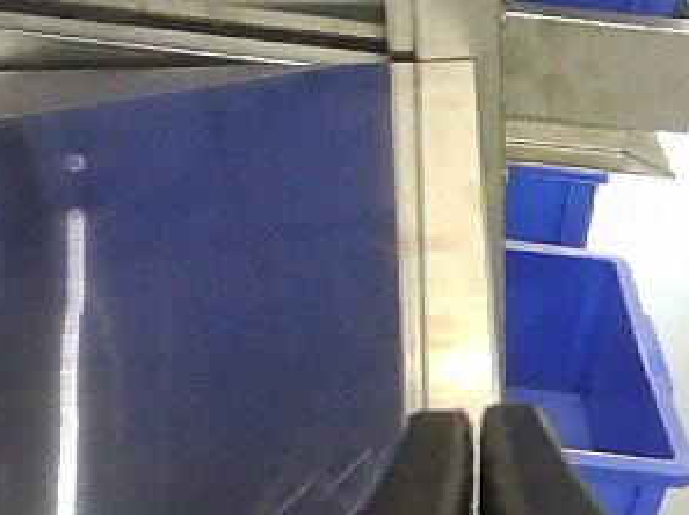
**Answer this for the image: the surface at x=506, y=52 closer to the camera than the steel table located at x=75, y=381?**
No.

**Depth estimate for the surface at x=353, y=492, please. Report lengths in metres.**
Around 0.340 m.

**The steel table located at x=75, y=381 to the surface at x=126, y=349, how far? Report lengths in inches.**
Around 0.9 in.

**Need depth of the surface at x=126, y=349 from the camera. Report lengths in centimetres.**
Around 41.8 cm.

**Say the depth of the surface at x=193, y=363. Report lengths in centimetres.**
Around 40.8 cm.

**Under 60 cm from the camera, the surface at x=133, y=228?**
Yes.

